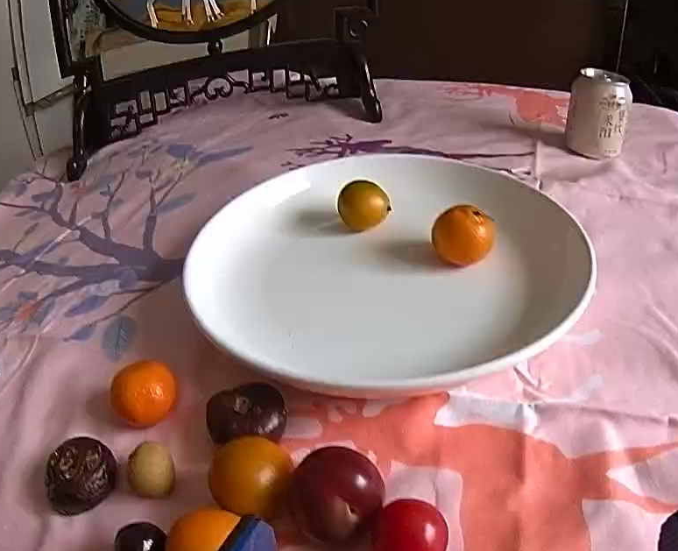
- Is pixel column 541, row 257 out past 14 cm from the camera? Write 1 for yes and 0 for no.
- 1
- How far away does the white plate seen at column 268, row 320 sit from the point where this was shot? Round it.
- 32 cm
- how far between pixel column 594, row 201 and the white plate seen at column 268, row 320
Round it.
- 29 cm
